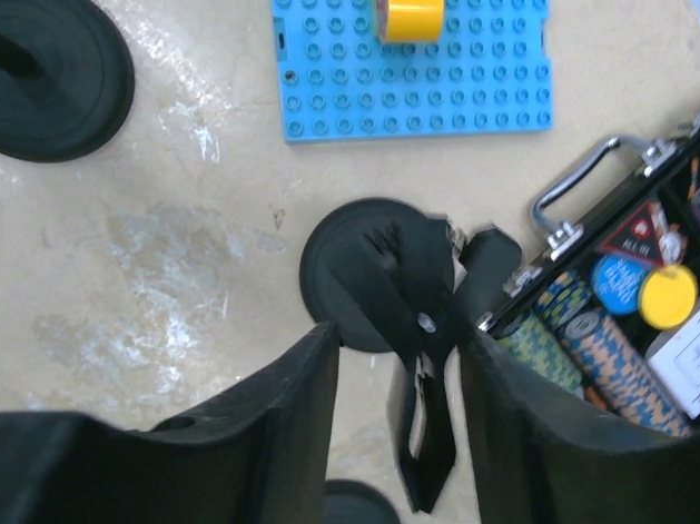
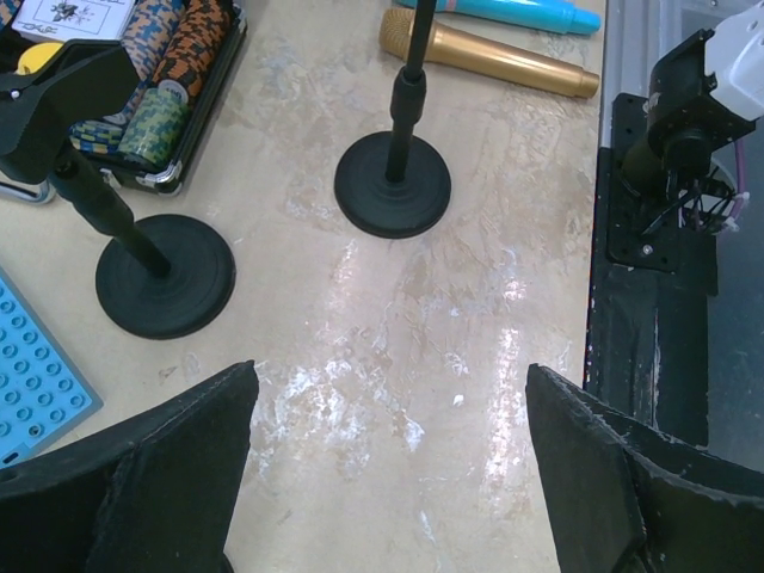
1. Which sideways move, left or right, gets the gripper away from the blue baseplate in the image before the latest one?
Left.
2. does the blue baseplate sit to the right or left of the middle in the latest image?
Left.
